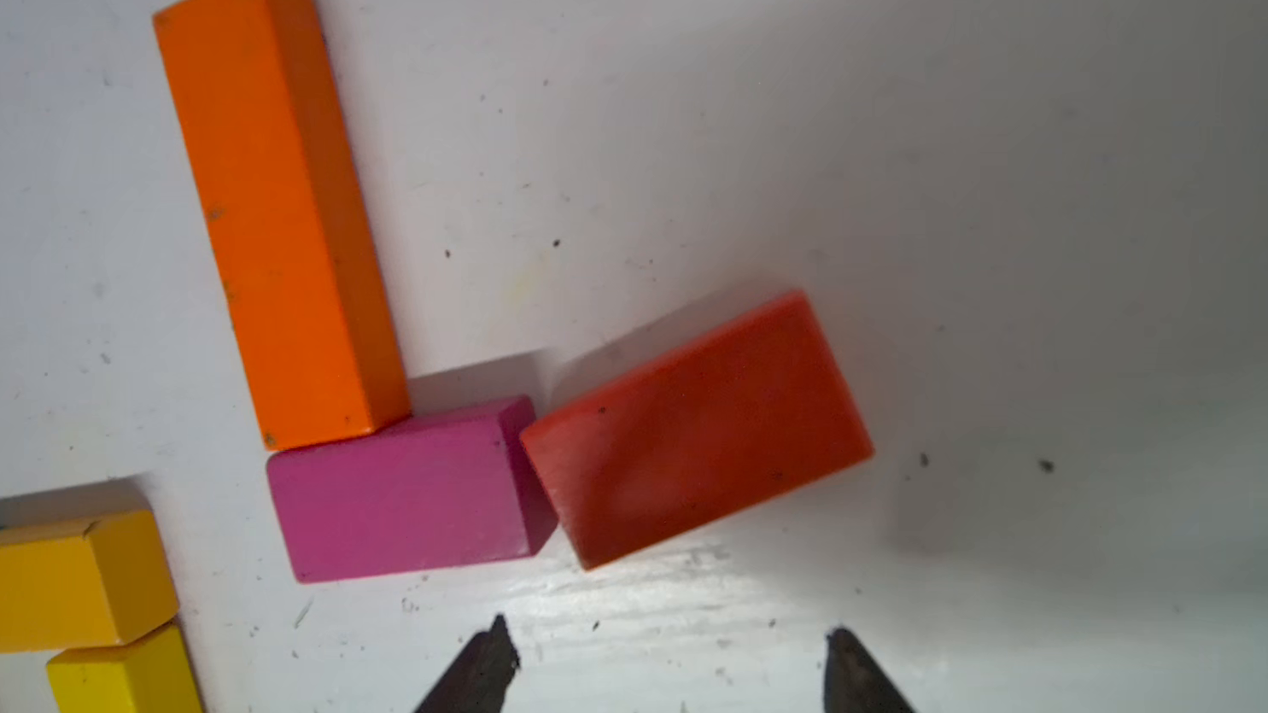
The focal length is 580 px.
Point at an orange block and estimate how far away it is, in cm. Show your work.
Pixel: (245, 55)
Edges: (208, 228), (360, 189)
Apparent size = sqrt((360 - 208)^2 + (228 - 189)^2) = 157 px
True size: about 3.2 cm
Distance from the camera = focal length * true size / apparent size = 580 * 3.2 / 157 = 11.8 cm
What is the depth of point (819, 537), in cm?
11.7
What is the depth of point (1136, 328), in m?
0.100
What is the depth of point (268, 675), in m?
0.154
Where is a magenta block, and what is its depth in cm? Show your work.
Pixel: (422, 496)
Edges: (397, 425), (426, 569)
Apparent size = sqrt((426 - 397)^2 + (569 - 425)^2) = 147 px
True size: about 3.0 cm
Distance from the camera = focal length * true size / apparent size = 580 * 3.0 / 147 = 11.8 cm
